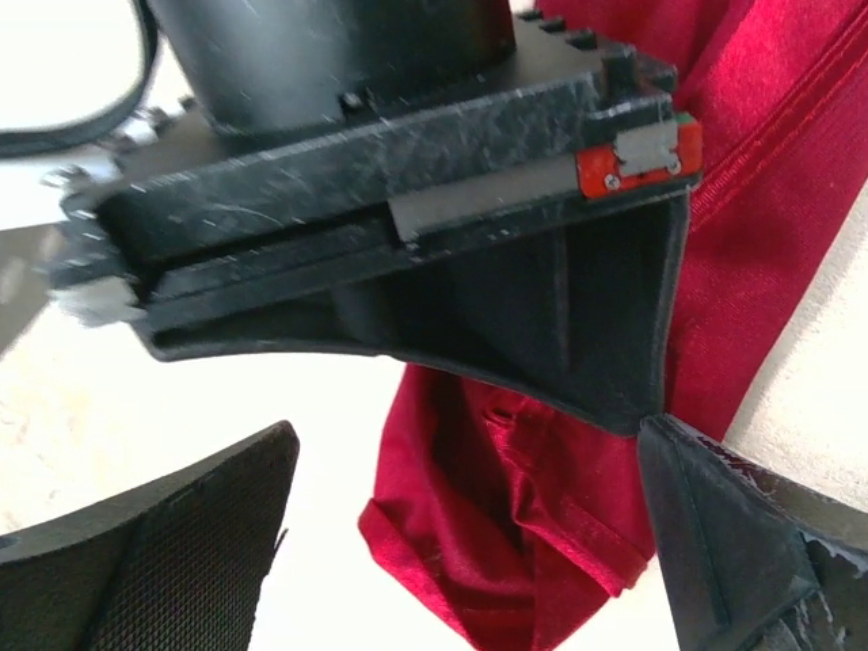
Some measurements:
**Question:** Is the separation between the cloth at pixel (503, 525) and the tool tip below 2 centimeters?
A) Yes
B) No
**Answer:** B

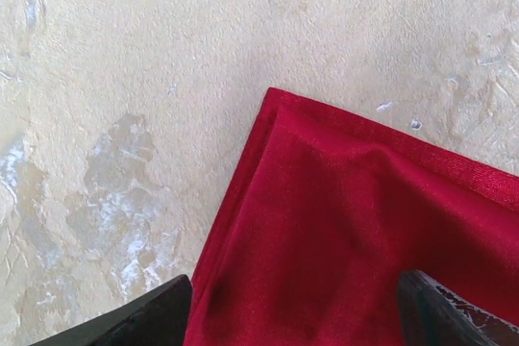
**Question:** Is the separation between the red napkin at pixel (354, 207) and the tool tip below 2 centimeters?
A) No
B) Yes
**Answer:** A

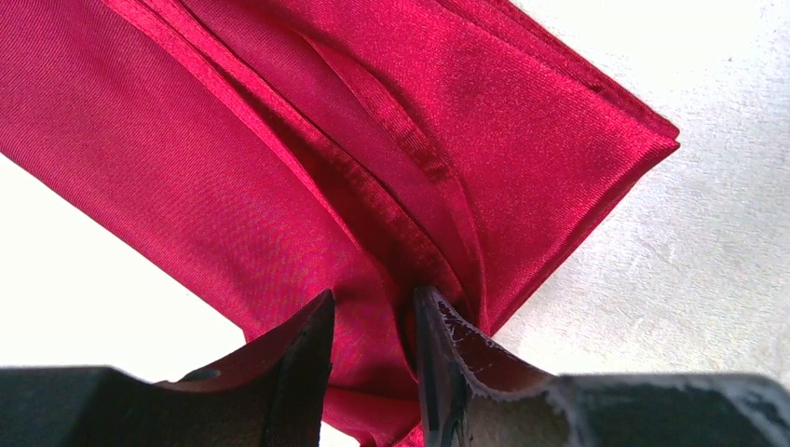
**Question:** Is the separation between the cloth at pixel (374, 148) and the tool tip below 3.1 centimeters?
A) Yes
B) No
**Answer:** B

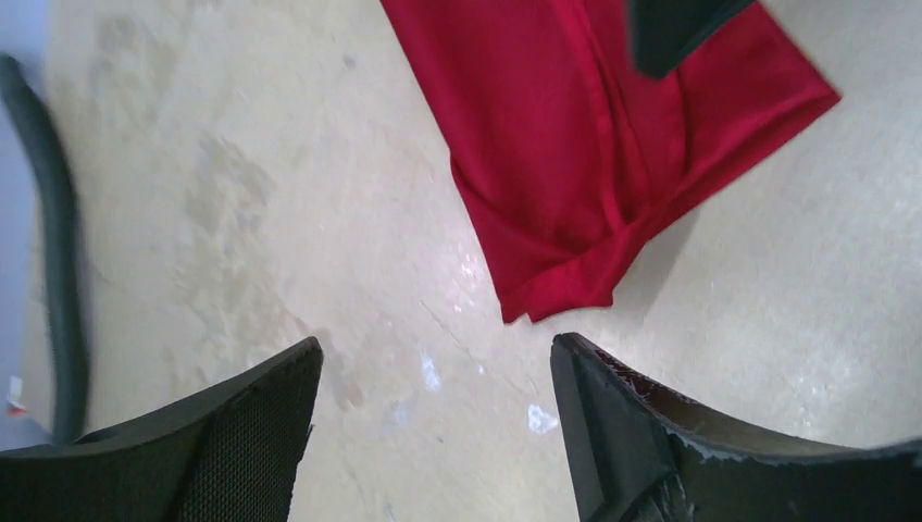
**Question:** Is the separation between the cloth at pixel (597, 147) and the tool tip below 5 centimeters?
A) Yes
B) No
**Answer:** B

